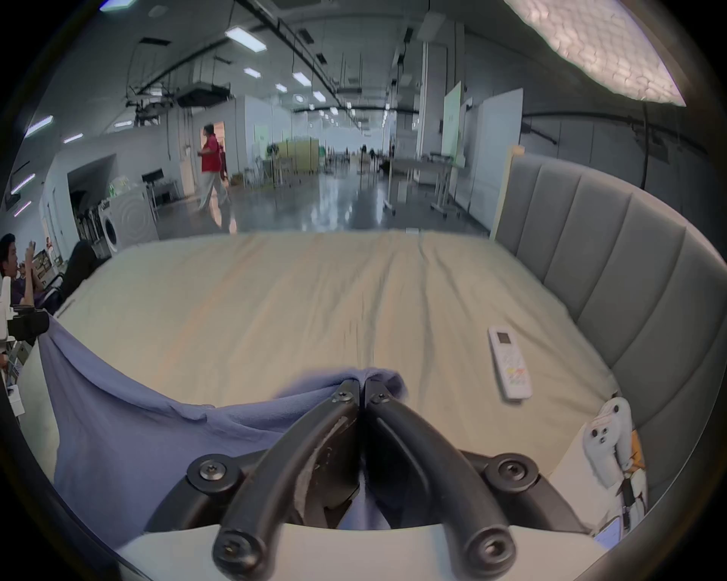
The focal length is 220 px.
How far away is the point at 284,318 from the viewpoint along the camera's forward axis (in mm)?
376

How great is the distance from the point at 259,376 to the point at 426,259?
0.493 metres

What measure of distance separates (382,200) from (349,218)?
113.4 centimetres

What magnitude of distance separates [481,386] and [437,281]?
27.6 cm

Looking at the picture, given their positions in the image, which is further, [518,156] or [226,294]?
[518,156]

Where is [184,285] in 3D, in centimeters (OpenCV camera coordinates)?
(-48.2, -1.6, 44.8)

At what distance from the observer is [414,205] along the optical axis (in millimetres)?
3182

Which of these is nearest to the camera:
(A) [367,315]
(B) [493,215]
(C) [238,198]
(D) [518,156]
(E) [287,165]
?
(A) [367,315]

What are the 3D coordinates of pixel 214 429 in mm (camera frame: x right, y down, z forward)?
(-172, 160, 174)

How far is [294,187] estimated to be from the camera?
14.369 feet

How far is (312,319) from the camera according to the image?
1.242 ft

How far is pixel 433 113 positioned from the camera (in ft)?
12.448

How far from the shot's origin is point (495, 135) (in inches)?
72.78

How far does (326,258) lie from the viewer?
0.564 meters

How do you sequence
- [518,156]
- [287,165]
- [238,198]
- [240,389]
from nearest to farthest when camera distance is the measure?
[240,389] → [518,156] → [238,198] → [287,165]

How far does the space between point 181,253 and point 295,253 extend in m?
0.496

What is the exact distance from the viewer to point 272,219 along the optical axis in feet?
8.570

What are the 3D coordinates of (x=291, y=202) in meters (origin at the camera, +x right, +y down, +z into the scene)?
(-1.222, -1.507, 3.325)

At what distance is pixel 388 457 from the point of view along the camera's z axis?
6.6cm

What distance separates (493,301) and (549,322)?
14.8 centimetres

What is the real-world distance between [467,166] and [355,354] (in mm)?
3629

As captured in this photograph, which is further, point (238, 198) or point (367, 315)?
point (238, 198)

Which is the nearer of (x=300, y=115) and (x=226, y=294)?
(x=226, y=294)
